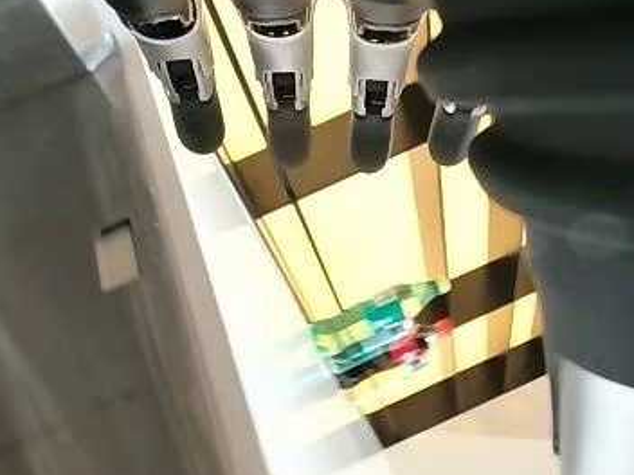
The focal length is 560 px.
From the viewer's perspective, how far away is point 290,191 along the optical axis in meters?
0.738

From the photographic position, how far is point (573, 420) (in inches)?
2.78

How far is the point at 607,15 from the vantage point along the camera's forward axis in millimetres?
49

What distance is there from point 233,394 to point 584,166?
7.52 inches

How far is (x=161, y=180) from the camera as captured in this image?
1.021ft

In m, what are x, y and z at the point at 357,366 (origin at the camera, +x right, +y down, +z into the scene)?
(0.068, 0.213, 0.907)

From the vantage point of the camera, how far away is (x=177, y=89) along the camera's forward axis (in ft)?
0.449

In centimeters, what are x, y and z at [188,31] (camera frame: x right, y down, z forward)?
(-2.4, -3.8, 10.6)

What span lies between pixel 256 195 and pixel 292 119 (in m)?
0.577

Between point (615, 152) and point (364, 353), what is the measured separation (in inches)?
33.86

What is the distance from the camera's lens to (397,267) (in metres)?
0.966

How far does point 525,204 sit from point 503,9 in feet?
0.063

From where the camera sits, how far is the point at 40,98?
1.256 feet

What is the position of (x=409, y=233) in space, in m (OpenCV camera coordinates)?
(0.152, -0.006, 0.908)

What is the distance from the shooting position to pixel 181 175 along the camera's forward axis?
313mm

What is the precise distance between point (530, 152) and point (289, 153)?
4.27 inches

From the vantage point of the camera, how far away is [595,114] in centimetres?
5.1
